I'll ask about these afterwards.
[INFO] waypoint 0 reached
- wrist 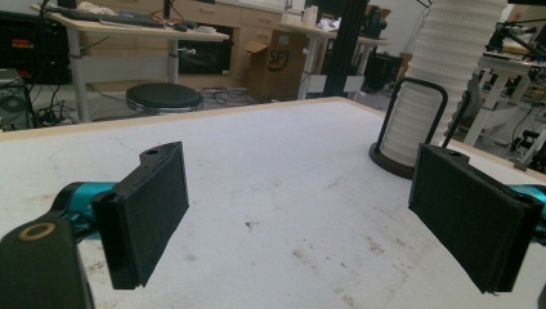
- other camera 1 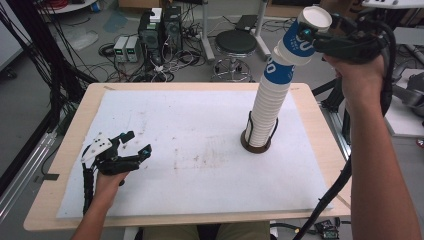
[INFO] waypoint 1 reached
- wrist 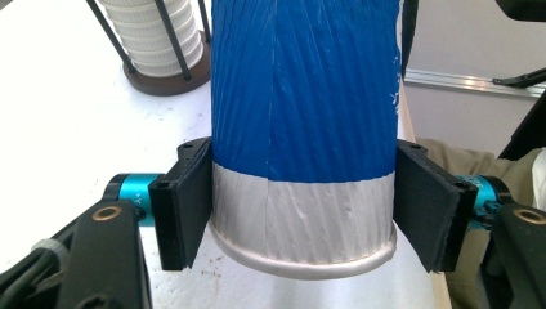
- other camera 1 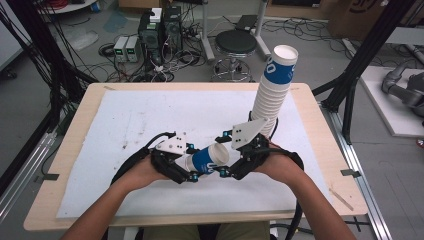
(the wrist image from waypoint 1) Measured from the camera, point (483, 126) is 989 mm away.
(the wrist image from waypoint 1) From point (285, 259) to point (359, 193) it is 28 mm.
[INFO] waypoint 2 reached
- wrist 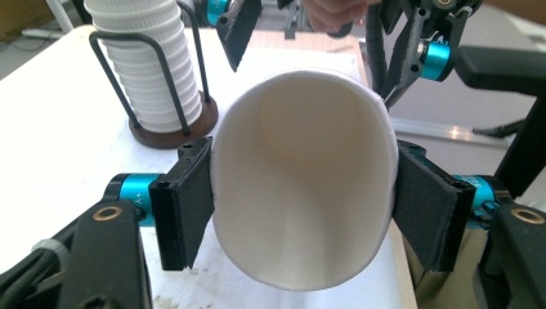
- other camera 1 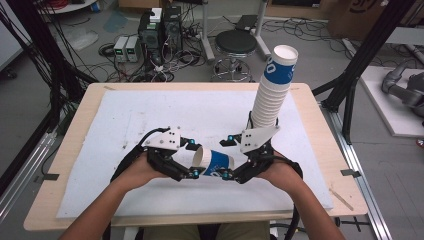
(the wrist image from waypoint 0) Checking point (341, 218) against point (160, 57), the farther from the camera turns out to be point (160, 57).
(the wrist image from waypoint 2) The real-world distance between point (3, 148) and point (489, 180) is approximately 450 mm.
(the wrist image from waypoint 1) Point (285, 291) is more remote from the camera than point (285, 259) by 107 mm.
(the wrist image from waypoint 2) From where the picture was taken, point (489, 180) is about 71 mm away.
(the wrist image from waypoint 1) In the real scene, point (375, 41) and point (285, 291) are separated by 166 mm, point to point.
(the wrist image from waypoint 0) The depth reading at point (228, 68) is 2854 mm.
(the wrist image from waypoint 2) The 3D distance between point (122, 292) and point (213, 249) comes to 207 mm.
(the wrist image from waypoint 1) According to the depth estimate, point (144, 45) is 262 mm from the camera.
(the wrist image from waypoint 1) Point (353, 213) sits 78 mm from the camera.
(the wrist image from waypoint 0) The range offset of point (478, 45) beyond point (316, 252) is 94 mm.
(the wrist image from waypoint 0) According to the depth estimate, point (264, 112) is 539 mm from the camera.
